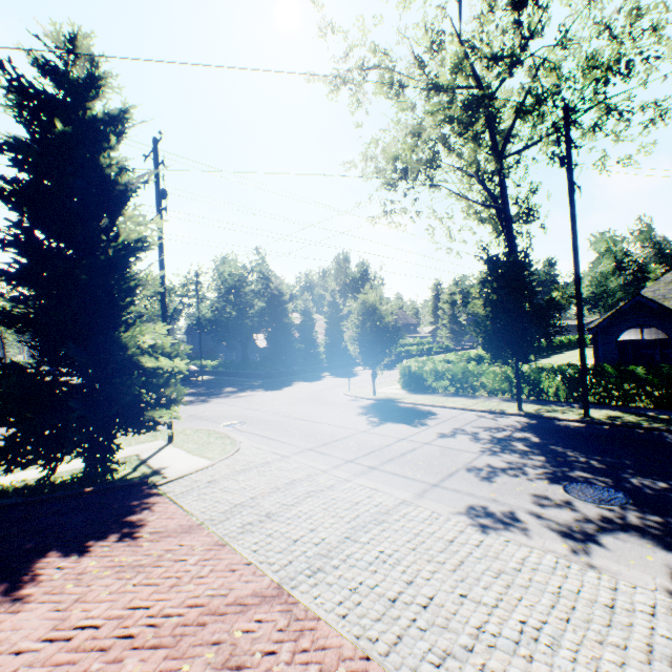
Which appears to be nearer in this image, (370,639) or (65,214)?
(370,639)

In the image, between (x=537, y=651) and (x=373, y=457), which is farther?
(x=373, y=457)

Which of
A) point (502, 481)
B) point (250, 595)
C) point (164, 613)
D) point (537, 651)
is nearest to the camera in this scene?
point (537, 651)

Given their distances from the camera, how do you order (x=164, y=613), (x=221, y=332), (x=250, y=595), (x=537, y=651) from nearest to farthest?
(x=537, y=651), (x=164, y=613), (x=250, y=595), (x=221, y=332)

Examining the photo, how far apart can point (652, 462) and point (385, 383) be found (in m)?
17.3

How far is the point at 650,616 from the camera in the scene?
405cm

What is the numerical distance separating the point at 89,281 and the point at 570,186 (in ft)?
53.6

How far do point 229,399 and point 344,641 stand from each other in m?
20.2

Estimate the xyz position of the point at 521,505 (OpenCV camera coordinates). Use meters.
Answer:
(3.76, 3.44, 6.81)

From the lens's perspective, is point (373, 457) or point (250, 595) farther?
point (373, 457)

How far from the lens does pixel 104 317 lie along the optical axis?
8734 mm

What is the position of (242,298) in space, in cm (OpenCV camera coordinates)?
(-1003, -398, 3588)

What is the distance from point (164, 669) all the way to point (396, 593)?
2.86 metres

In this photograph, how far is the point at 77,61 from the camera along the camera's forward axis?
9.10 meters

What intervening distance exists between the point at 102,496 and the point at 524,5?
2317cm

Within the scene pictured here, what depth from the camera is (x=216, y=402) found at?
21766 mm

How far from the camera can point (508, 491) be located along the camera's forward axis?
7.42m

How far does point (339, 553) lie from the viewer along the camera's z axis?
558cm

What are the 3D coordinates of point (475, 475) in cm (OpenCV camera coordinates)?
(348, 348, 841)

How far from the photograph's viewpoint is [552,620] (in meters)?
4.05

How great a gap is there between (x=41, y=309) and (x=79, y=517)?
499 centimetres

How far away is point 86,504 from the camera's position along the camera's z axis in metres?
7.53

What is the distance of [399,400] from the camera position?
1836cm
